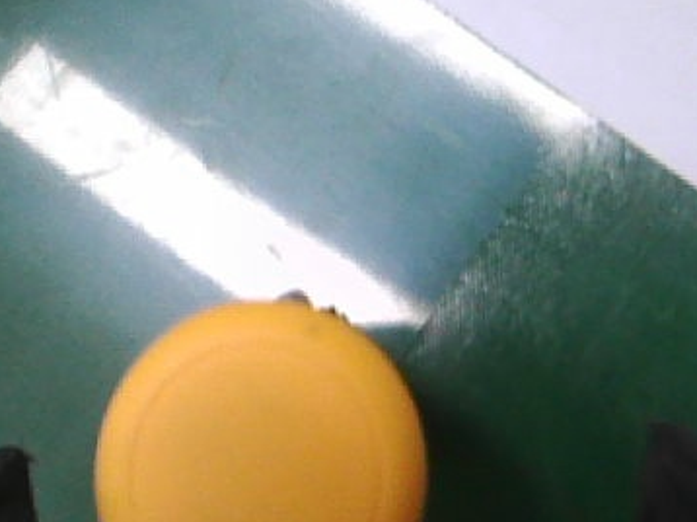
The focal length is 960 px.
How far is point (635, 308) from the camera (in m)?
0.180
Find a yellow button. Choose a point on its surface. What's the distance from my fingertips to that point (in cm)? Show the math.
Where the fingertips would meet: pixel (353, 513), depth ≈ 11.7 cm
Yellow button: pixel (263, 448), depth ≈ 10.8 cm
Ahead = object depth − fingertip depth = 10.8 − 11.7 = -0.9 cm
Right of the fingertips ≈ -1.0 cm
Down from the fingertips ≈ -1.0 cm
Straight-line distance = √(ahead² + right² + down²) = √((-0.9)² + (-1.0)² + (-1.0)²) = 1.7 cm
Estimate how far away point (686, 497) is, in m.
0.099
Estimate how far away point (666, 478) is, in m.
0.103
